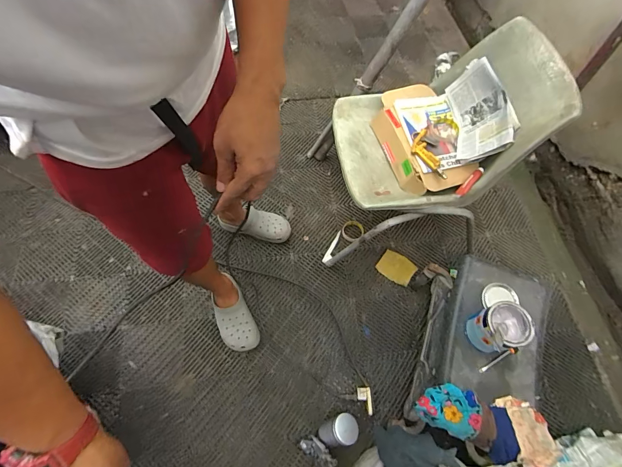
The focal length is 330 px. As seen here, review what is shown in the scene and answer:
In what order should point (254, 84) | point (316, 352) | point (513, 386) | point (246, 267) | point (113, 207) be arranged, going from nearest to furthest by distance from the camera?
point (254, 84) < point (113, 207) < point (513, 386) < point (316, 352) < point (246, 267)

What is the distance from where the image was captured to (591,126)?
4.529 ft

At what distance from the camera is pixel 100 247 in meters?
1.242

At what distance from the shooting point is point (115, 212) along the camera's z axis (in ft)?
1.808

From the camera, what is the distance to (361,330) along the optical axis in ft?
3.800

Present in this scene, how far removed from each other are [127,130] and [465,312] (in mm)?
877

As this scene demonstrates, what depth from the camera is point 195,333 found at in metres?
1.118

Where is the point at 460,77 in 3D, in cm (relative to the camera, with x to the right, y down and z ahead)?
(45.2, -47.2, 103.2)

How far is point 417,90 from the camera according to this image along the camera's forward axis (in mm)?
1127

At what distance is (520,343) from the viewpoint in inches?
29.08

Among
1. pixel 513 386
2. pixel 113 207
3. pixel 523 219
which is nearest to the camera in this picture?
pixel 113 207

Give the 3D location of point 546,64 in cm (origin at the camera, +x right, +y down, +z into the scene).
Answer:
(59.9, -42.8, 87.1)

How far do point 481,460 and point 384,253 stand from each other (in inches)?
26.99

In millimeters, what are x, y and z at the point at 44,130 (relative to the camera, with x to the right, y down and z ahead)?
(-327, -125, 401)

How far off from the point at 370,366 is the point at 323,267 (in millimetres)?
380

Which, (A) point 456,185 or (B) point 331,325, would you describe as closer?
(A) point 456,185

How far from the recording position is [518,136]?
0.878 m

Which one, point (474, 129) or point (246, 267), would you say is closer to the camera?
point (474, 129)

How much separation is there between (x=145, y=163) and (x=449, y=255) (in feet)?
3.668

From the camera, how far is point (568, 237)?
1546 millimetres

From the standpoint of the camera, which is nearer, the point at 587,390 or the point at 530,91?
the point at 530,91

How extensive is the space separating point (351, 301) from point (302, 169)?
61.0 cm

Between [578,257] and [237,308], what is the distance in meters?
1.515
